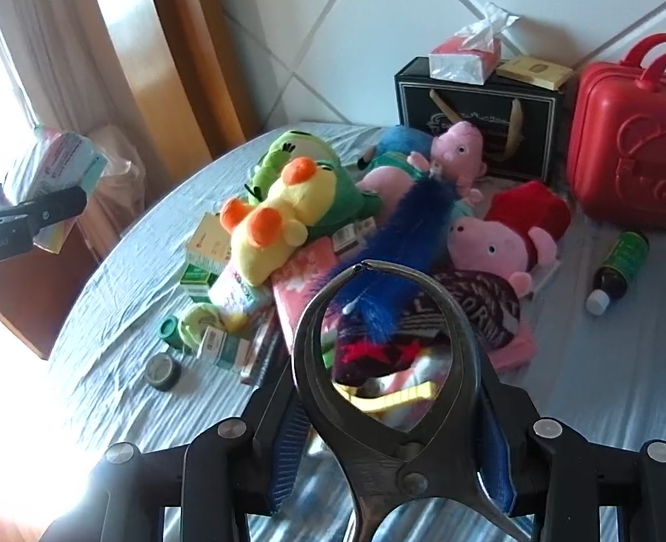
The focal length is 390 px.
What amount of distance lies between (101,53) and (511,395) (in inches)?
69.90

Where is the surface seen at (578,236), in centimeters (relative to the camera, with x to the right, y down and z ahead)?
(35.7, -4.8, 49.5)

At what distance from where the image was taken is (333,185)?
17.79 inches

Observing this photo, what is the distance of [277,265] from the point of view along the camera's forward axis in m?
0.442

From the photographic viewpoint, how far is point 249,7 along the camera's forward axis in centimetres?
77.7

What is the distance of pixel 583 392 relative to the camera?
1.164 feet

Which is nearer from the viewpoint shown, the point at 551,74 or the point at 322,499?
the point at 322,499

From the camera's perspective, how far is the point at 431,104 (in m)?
0.594

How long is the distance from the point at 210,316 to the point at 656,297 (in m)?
0.596

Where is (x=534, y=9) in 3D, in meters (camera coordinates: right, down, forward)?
(0.321, -0.438, 0.482)

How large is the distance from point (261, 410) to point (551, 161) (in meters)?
0.632

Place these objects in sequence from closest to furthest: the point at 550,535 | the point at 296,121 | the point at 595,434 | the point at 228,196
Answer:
the point at 550,535 → the point at 595,434 → the point at 228,196 → the point at 296,121

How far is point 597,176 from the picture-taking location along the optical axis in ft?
1.448

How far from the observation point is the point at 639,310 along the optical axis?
39.2 cm

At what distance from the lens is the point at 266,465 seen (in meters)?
0.075

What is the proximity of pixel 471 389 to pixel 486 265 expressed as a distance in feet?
1.146

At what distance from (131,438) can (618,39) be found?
95.2 centimetres

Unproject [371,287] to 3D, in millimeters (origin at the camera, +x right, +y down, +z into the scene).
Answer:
(29, 12, 292)

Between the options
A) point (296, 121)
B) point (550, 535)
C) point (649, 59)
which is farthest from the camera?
point (296, 121)

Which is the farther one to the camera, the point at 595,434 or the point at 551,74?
the point at 551,74

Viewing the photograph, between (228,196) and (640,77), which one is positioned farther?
(228,196)

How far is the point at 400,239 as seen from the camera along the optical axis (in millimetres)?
372

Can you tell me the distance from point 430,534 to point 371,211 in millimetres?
373
